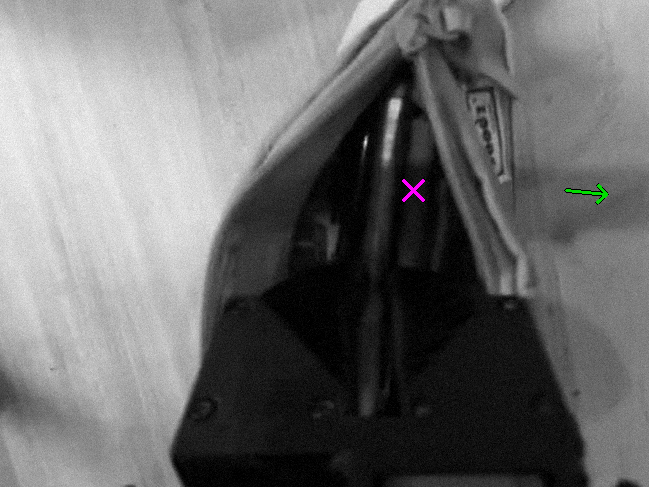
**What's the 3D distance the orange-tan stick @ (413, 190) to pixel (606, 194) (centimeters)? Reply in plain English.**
About 11.1 cm apart.

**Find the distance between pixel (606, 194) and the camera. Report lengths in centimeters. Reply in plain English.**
The camera is 22.4 cm from pixel (606, 194).

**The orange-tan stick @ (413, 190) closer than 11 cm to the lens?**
nope

